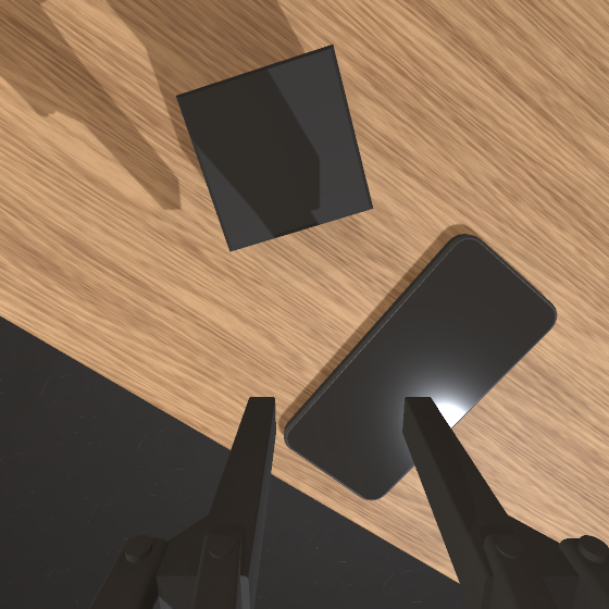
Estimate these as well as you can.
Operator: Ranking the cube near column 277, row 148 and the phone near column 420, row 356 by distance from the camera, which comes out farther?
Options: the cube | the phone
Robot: the phone
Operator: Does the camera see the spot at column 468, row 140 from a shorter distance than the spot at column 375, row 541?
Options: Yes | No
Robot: Yes
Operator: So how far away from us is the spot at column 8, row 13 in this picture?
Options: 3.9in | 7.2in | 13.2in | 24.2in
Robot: 7.2in
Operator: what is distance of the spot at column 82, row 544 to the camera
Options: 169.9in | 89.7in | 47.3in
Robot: 47.3in
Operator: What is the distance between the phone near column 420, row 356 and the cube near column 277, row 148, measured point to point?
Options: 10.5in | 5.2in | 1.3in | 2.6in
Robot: 5.2in
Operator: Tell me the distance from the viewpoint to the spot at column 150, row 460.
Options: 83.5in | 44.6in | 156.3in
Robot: 44.6in
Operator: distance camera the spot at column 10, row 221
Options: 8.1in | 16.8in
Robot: 8.1in
